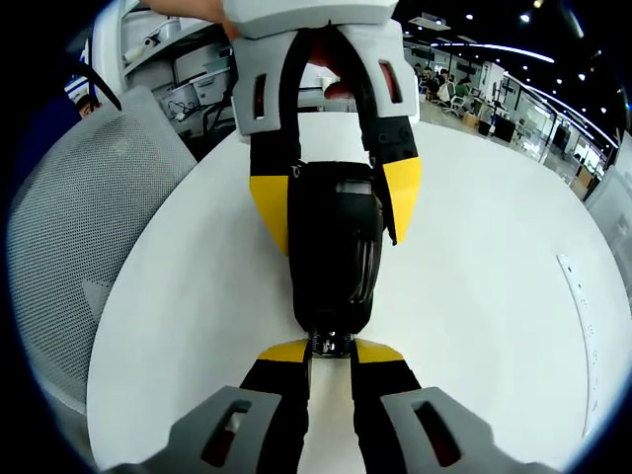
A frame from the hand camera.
[request] The small metal end hook at (334, 344) — depth? Answer in a sentence.
[reply] The small metal end hook at (334, 344) sits about 105 mm away.
[request] Is the spot at pixel (422, 77) more in the foreground than the tape measure at (336, 247)?
[reply] no
[request] So how far away from us is the spot at pixel (497, 255) in this picture? Answer in a sentence.
[reply] The camera is 166 mm from the spot at pixel (497, 255).
[request] Which is the closer of the two, the spot at pixel (231, 137) or the spot at pixel (247, 329)? Tell me briefly.
[reply] Looks like the spot at pixel (247, 329).
[request] Report the depth value at the spot at pixel (246, 177). Tell me briefly.
[reply] Depth: 255 mm.
